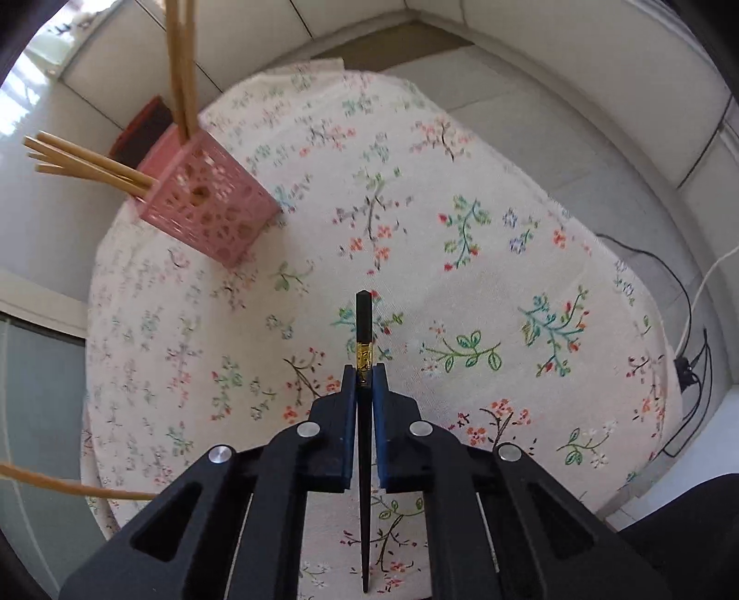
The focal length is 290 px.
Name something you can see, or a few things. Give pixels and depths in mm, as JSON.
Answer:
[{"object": "black chopstick", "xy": [364, 323], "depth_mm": 120}, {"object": "pink holder", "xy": [213, 213], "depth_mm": 171}]

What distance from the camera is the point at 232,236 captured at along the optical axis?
19.6cm

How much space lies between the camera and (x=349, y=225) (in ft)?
0.615

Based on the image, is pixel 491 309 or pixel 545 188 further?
pixel 545 188

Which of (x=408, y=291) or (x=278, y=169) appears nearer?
(x=408, y=291)

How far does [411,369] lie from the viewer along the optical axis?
0.491 ft

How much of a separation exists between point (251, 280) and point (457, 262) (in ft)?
0.478

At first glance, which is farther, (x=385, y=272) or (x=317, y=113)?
(x=317, y=113)

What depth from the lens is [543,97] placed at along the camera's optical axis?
45.1 centimetres

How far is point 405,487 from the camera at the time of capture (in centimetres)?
6.2

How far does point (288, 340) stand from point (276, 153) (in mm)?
185

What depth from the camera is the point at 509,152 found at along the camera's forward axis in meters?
0.441

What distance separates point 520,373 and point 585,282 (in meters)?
0.067

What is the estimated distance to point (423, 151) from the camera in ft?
0.611

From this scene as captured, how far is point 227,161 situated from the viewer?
0.153 metres

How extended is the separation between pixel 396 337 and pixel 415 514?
104 millimetres

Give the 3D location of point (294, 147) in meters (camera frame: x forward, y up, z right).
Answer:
(0.234, 0.150, -0.066)

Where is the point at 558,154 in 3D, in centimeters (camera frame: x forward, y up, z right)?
(40.7, 29.9, 38.5)
